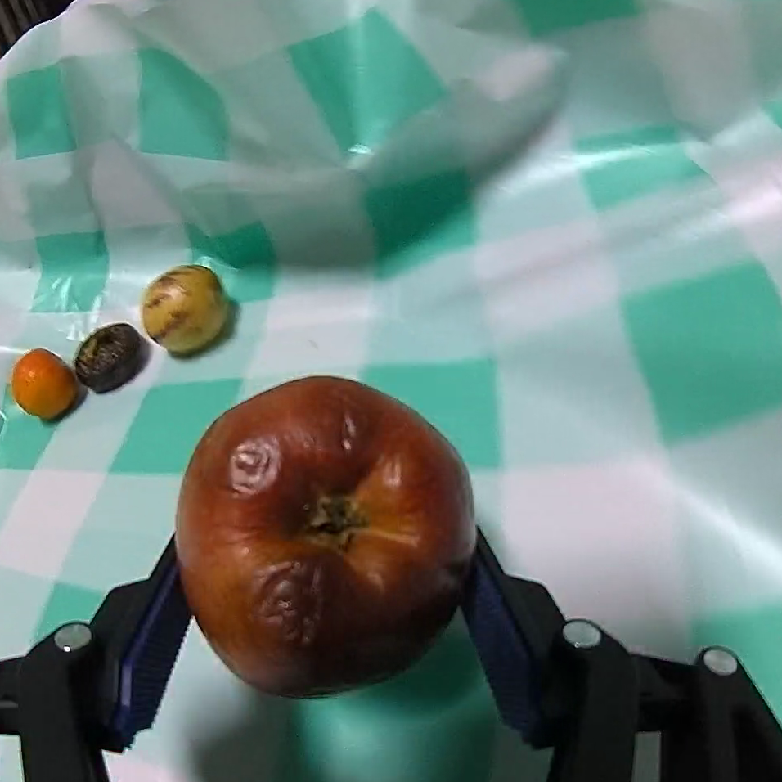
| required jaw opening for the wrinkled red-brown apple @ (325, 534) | 6.1 centimeters. |
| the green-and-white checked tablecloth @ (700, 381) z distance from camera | 12.7 centimeters. |
